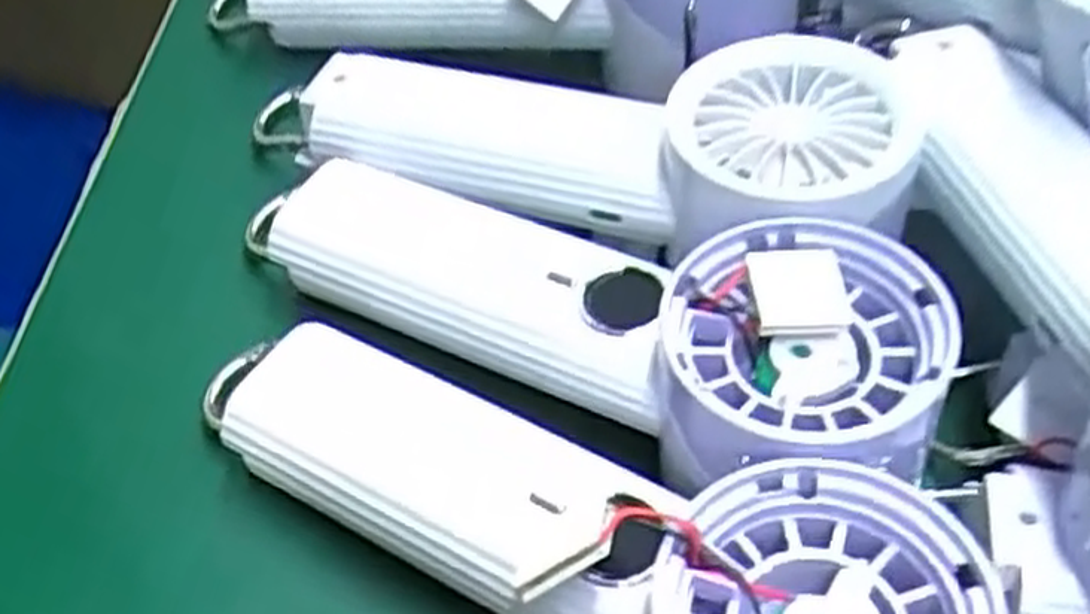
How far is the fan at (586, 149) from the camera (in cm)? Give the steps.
Opposite edges: (252, 140), (919, 115)
Actual size ≈ 18.9 cm
Size in pixels = √((919 - 252)² + (140 - 115)²) = 667 px
Focal length ≈ 1120 px
Distance from the camera = focal length × actual size / size in pixels = 1120 × 18.9 / 667 = 31.7 cm
